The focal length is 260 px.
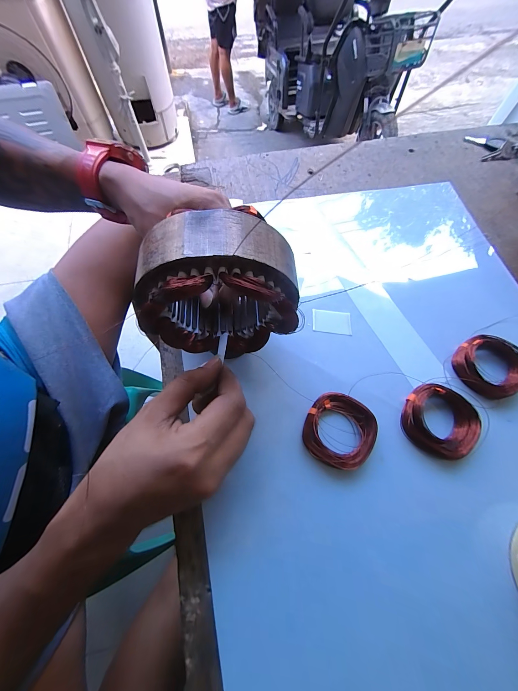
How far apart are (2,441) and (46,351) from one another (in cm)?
19.0

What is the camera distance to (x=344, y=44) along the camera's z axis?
1.676m

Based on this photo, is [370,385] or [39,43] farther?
[39,43]

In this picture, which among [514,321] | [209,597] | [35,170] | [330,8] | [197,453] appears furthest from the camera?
[330,8]

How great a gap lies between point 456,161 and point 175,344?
1.713 ft

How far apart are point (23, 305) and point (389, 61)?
230.0 centimetres

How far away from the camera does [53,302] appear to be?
1.367ft

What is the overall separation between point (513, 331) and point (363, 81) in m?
2.378

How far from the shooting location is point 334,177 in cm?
39.2

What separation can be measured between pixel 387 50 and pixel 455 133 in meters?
1.790

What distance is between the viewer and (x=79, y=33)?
1.322 meters

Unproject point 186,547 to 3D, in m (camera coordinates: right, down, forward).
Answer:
(-0.059, 0.164, 0.210)

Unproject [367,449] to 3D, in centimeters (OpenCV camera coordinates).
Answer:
(9.5, 9.2, 22.8)

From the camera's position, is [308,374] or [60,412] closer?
[308,374]

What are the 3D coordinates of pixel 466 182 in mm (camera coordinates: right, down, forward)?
(316, -248, 394)

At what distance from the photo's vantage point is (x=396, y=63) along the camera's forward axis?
5.033 ft

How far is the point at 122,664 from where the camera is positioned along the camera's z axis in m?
0.335

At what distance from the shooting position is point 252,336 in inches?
9.57

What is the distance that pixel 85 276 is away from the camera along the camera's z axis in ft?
1.421

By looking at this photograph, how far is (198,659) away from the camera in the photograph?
185 mm

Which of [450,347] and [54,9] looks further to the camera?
[54,9]

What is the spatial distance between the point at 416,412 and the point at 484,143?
0.492m

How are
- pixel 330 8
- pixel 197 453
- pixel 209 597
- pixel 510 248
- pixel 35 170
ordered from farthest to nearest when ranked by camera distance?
pixel 330 8 → pixel 510 248 → pixel 35 170 → pixel 209 597 → pixel 197 453
